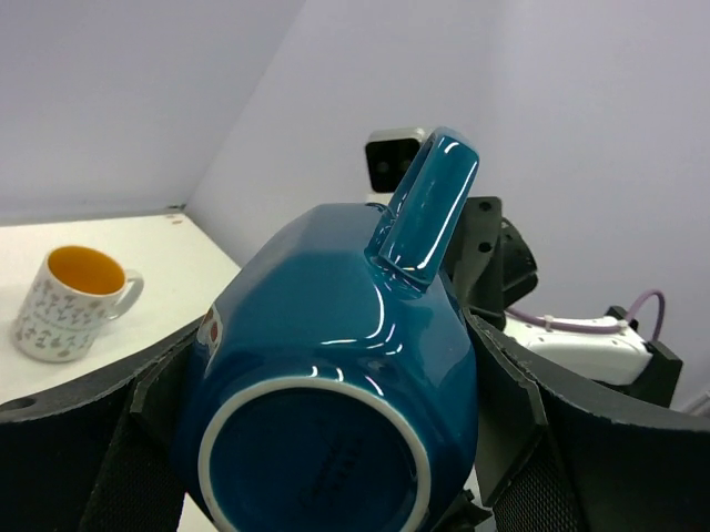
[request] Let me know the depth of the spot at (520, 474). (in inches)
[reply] 3.1in.
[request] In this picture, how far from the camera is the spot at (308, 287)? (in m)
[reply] 0.093m.
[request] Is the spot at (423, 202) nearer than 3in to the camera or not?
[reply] Nope.
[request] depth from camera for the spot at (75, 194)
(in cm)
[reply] 72.1cm.
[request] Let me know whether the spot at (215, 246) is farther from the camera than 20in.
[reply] Yep.
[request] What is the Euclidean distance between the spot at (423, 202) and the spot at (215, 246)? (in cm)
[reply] 89.6cm.
